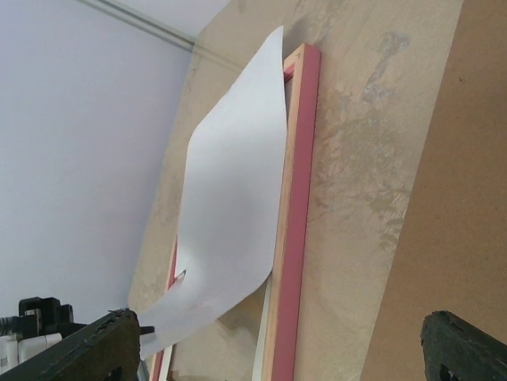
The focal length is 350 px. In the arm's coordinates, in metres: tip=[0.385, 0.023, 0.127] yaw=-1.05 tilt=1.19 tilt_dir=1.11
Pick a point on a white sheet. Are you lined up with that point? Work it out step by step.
White sheet: at (236, 153)
Spot straight below the gripper: (496, 346)
Error right in the picture ≈ -0.251 m
Error up in the picture ≈ 0.235 m
Picture right, in the arm's axes = (cos(yaw), sin(yaw)) = (cos(-1.05), sin(-1.05)) = (0.498, -0.867)
Picture up, in the arm's axes = (-sin(yaw), cos(yaw)) = (0.867, 0.498)
Move = error right · picture right + error up · picture up = -0.251 · (0.498, -0.867) + 0.235 · (0.867, 0.498) = (0.079, 0.335) m
Target = tip + move = (0.385, 0.023) + (0.079, 0.335) = (0.464, 0.358) m
Distance to move = √(0.079² + 0.335²) = 0.344 m
Lined up (within 0.02 m)? 0.344 ≥ 0.02, so no
